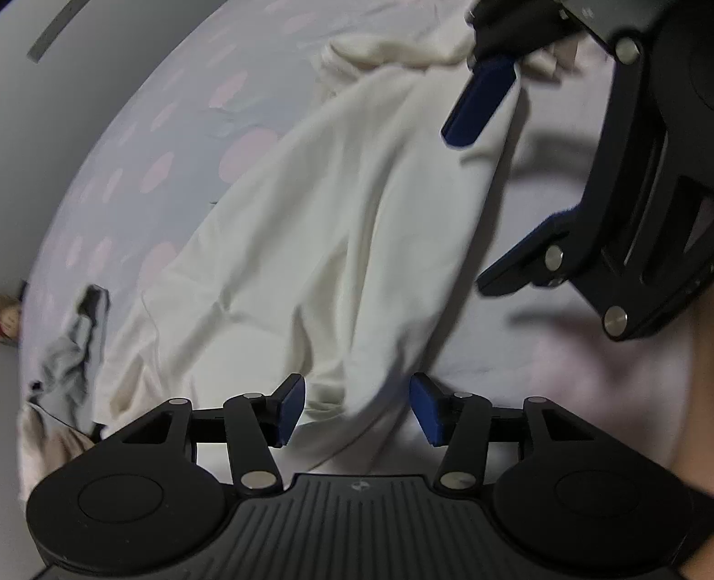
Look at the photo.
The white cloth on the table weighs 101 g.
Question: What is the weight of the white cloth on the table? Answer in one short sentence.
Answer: The white cloth weighs 101 g.

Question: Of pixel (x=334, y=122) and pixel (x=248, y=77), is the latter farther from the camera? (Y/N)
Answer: Y

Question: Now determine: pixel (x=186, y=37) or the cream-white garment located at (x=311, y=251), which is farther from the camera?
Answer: pixel (x=186, y=37)

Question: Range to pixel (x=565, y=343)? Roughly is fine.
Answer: about 126 mm

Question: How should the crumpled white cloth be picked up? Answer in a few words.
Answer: Gently pinch a raised fold.

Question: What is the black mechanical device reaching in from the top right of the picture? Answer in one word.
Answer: Gripper

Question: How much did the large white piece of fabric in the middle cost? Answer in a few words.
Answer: Can't tell from the photo.

